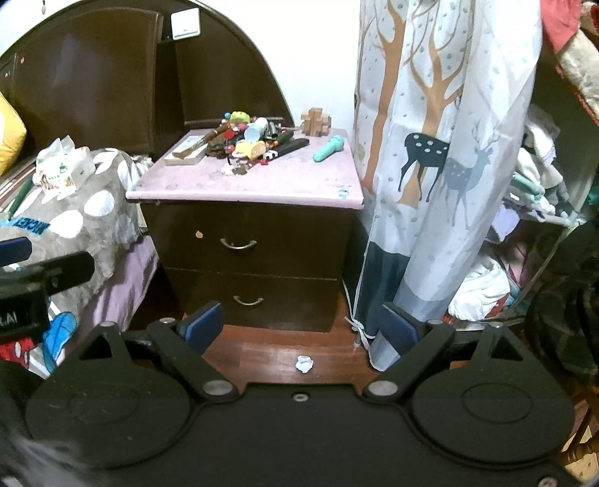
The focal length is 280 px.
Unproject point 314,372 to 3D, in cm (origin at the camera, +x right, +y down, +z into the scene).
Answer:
(3.1, 35.7, 73.1)

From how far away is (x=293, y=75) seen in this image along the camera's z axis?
67.2 centimetres

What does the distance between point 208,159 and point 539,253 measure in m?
1.01

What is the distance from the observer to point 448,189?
352mm

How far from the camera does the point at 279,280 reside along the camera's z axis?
64.8cm

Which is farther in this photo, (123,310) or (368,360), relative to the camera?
(368,360)

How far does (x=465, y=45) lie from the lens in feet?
0.84

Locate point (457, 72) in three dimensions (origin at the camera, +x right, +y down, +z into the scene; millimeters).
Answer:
(218, -245, 293)

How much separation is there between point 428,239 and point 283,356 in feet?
1.79

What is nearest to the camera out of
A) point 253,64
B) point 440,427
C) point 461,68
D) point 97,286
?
point 440,427

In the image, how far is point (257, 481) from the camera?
3.3 centimetres

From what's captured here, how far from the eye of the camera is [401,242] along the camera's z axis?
0.50 m

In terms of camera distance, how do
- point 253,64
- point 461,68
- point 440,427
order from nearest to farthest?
point 440,427, point 461,68, point 253,64

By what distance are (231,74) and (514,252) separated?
1074mm

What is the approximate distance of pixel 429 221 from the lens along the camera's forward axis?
0.41 meters

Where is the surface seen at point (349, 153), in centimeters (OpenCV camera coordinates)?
(10.9, -21.9, 62.8)

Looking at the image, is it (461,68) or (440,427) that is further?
(461,68)

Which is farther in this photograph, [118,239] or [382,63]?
[118,239]

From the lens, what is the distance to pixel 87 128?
58.5 centimetres

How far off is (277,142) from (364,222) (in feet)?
0.90

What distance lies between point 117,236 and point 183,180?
20.5 centimetres

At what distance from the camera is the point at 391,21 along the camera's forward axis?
0.30m

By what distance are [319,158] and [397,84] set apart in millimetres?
263
